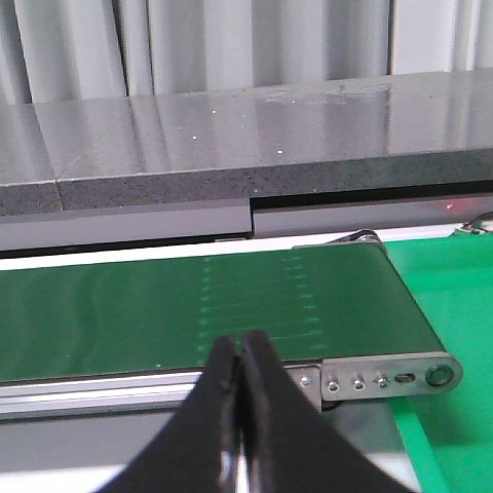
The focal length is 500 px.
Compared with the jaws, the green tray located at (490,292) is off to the right.
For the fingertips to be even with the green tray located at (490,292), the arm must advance thirty-two centimetres.
